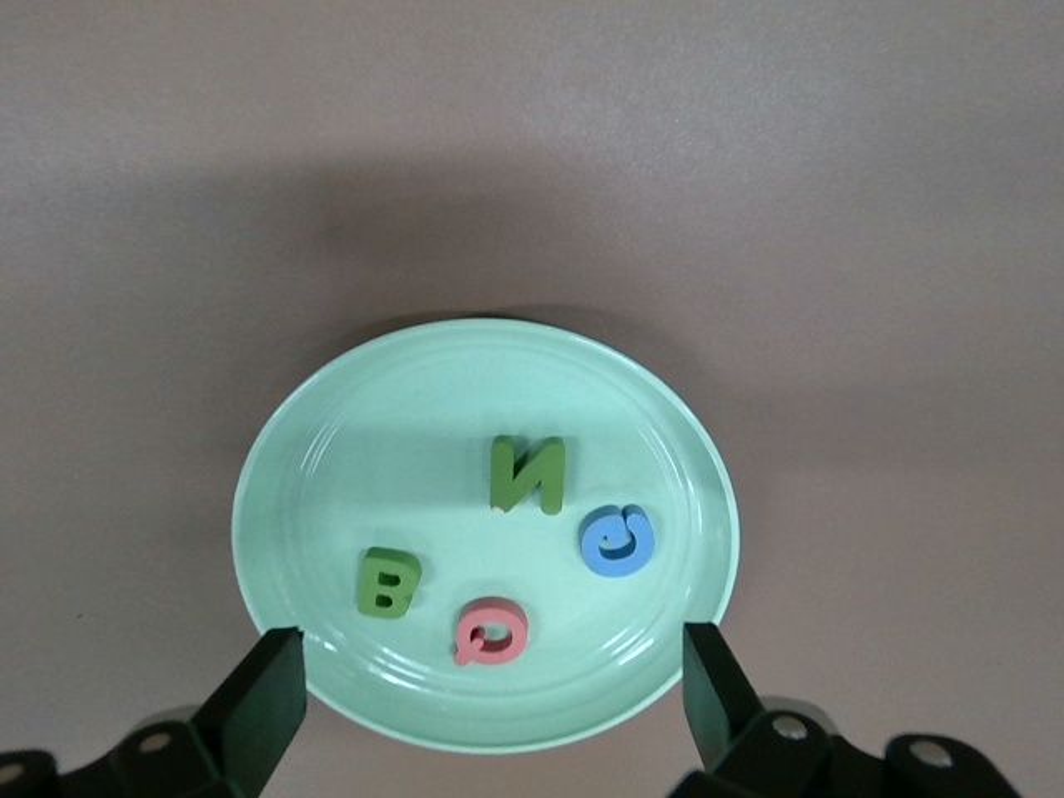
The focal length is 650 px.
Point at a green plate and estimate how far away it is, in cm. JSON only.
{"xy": [371, 458], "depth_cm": 26.1}
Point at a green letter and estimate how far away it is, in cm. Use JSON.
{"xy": [541, 466], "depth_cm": 25.6}
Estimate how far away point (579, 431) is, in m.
0.26
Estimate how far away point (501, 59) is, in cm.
21.6
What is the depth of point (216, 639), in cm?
29.7
